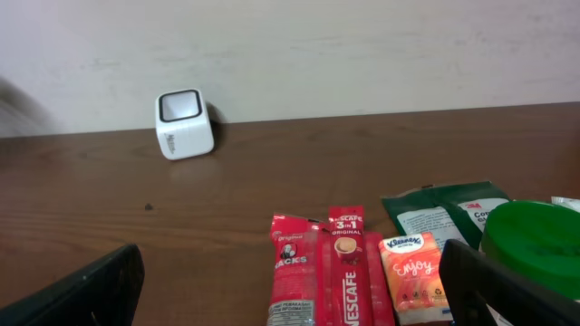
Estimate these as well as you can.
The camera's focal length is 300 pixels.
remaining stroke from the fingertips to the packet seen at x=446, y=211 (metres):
0.20
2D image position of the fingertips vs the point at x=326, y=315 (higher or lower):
higher
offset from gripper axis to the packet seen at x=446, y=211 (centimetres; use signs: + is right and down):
[18, 11]
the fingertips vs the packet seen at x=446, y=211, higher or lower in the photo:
lower
